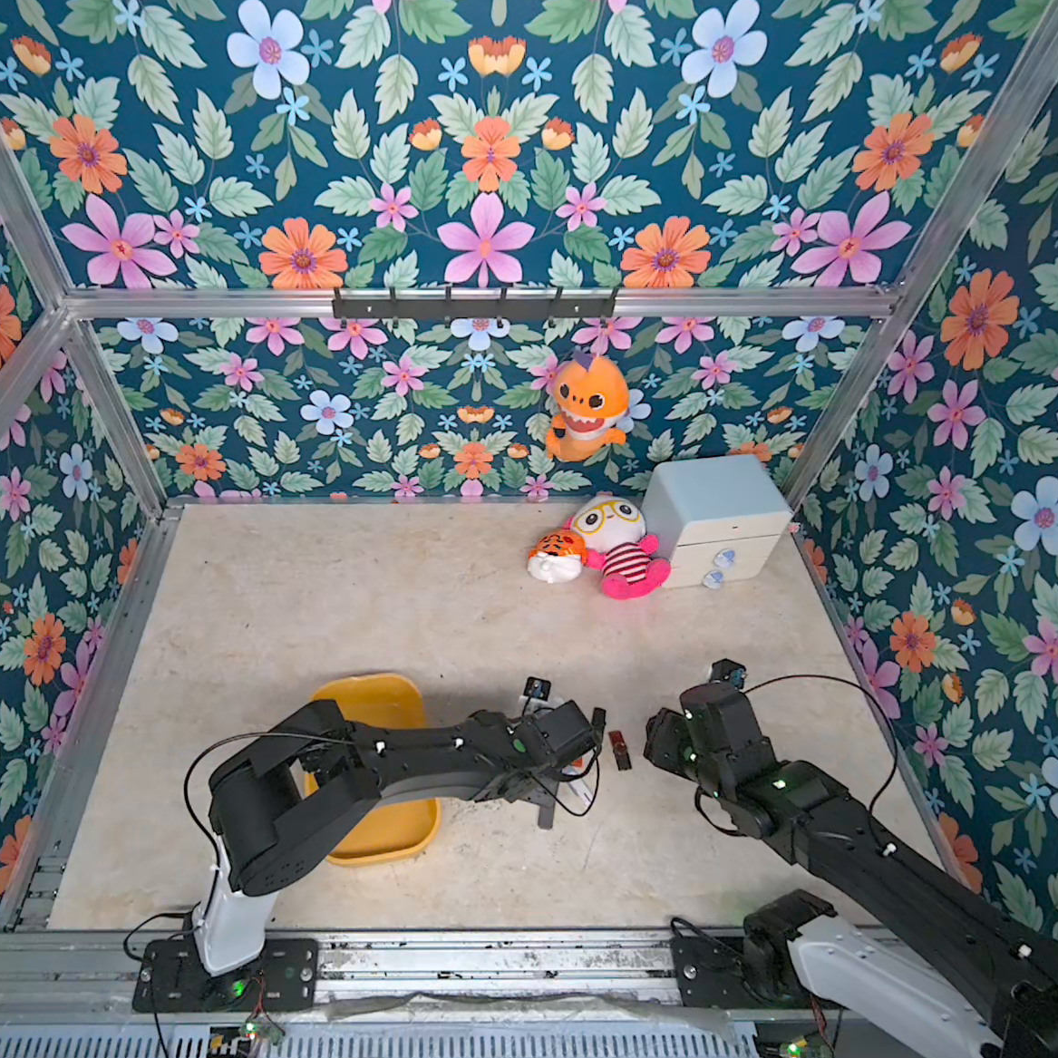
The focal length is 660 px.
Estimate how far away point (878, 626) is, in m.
1.034
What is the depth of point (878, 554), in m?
1.031
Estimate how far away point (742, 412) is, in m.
1.122
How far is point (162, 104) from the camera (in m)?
0.772
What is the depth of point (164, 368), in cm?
105.6
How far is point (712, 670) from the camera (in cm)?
79.6
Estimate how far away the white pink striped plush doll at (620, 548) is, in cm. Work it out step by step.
Opposite edges: (592, 497), (648, 599)
Physical size ≈ 19.3 cm
Apparent size = √((648 − 592)² + (599 − 497)²) = 116 px
Depth = focal length × physical size ÷ apparent size = 660 × 19.3 ÷ 116 = 109.8 cm
